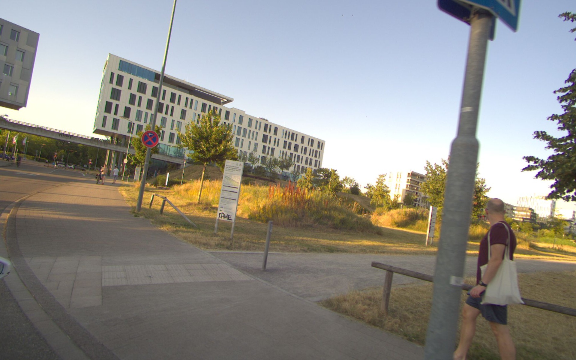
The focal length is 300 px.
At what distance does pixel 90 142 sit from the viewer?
60554mm

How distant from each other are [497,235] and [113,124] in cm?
8456

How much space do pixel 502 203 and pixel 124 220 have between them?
869cm

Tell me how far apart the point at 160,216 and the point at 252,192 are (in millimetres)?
9143

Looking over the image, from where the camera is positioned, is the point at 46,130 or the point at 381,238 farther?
the point at 46,130

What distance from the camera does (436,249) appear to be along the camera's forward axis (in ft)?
48.2

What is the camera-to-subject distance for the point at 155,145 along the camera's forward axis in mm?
10578

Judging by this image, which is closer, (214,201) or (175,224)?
(175,224)

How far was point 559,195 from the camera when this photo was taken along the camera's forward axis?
505 centimetres

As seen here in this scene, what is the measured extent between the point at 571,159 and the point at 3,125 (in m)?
74.1

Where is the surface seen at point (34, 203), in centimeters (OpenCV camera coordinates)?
(-790, 46, 915)

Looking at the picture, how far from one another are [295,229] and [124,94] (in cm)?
7680

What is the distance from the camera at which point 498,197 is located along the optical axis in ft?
10.3

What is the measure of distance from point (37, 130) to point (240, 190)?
66925 mm

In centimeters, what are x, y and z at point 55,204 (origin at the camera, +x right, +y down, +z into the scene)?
(-753, 52, 952)

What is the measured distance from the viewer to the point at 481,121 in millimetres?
1810

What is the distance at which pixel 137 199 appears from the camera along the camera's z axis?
16.1 m

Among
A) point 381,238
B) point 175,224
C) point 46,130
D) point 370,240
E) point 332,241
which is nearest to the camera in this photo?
point 175,224

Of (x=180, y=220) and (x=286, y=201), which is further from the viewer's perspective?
(x=286, y=201)

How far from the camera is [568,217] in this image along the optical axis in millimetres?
40139

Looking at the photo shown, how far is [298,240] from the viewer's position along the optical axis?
1028 centimetres

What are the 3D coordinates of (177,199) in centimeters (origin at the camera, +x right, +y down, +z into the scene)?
(-772, 74, 2045)

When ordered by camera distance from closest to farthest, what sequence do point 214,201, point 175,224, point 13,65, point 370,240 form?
point 175,224 < point 370,240 < point 214,201 < point 13,65
